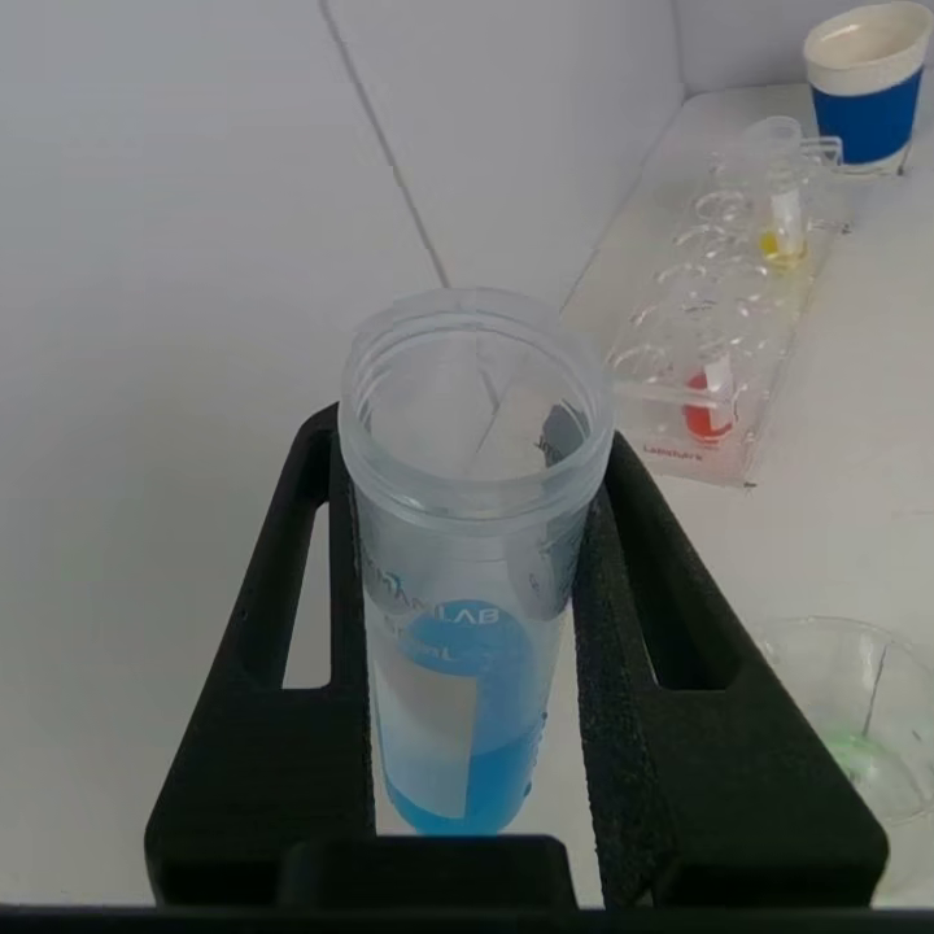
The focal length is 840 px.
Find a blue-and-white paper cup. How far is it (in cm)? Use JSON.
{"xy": [868, 43], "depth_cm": 62.1}
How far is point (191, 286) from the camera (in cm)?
38.9
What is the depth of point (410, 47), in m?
0.464
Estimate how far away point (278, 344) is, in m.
0.441
